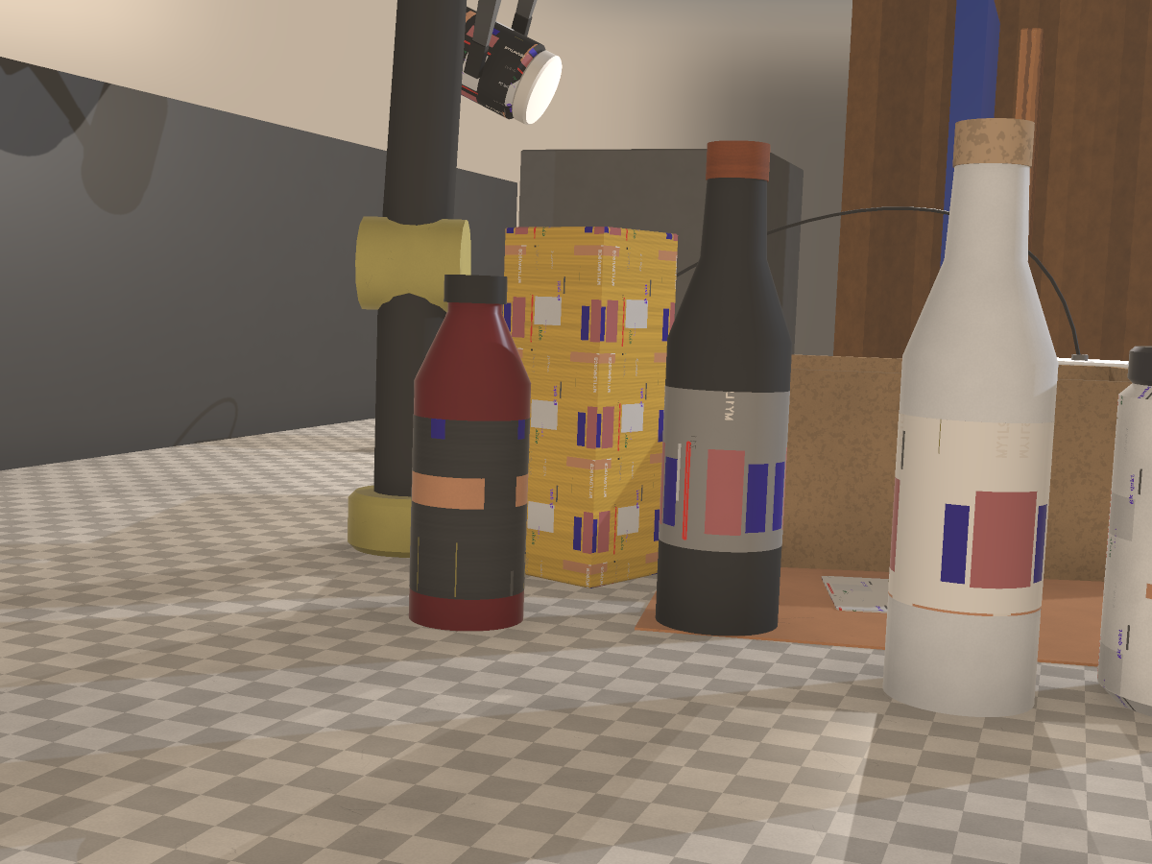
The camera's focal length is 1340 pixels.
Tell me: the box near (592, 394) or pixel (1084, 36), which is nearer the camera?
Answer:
box near (592, 394)
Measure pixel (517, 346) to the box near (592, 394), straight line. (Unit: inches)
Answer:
2.4
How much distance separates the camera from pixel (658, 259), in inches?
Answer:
29.4
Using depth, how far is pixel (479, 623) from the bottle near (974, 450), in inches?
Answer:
9.6
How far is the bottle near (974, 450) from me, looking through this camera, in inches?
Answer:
20.2
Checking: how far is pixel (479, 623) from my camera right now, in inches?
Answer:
24.7
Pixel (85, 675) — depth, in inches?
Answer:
21.0
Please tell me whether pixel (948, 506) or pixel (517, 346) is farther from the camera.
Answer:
pixel (517, 346)
